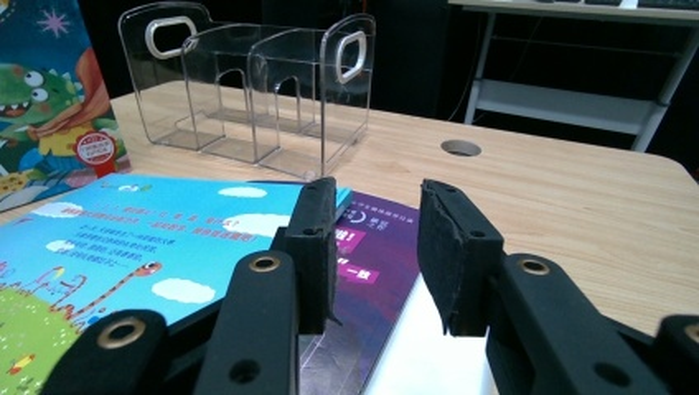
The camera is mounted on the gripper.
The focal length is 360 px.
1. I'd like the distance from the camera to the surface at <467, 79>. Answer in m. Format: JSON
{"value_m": 1.789}
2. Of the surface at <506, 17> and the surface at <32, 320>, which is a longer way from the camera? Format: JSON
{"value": "surface at <506, 17>"}
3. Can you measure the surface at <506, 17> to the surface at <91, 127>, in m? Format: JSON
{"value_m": 1.773}
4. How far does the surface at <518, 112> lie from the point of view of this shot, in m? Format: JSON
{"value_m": 1.744}
